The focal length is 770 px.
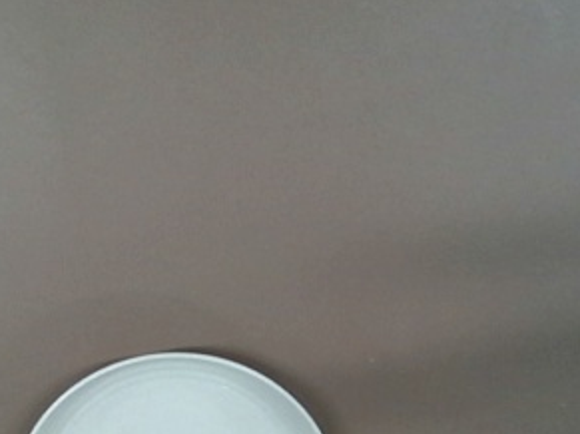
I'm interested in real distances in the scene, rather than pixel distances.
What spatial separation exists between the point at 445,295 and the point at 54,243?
237 mm

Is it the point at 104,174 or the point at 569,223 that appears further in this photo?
the point at 569,223

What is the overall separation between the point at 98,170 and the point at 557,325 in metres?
0.293

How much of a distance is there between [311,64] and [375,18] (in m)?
0.044

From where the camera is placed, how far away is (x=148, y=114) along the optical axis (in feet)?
1.470

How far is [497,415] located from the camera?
1.602ft

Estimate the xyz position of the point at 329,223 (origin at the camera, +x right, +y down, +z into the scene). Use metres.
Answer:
(0.022, 0.005, 0.466)

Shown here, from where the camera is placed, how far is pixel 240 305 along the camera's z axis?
1.521ft

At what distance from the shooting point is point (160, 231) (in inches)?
17.89

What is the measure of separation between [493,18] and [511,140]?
2.73 inches

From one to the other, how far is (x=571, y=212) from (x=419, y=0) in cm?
15.4

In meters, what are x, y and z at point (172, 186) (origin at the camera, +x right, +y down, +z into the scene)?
(-0.070, -0.018, 0.453)

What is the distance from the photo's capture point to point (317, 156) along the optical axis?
1.516ft

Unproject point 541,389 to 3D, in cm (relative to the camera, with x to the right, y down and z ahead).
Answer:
(15.6, 10.9, 49.0)

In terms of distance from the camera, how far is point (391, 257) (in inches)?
18.59

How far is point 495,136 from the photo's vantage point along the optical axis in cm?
47.4

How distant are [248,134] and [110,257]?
10.8 cm

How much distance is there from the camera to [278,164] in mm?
460

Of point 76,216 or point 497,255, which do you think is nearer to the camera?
point 76,216

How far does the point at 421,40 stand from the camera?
46.4 cm

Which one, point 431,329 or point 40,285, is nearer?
point 40,285
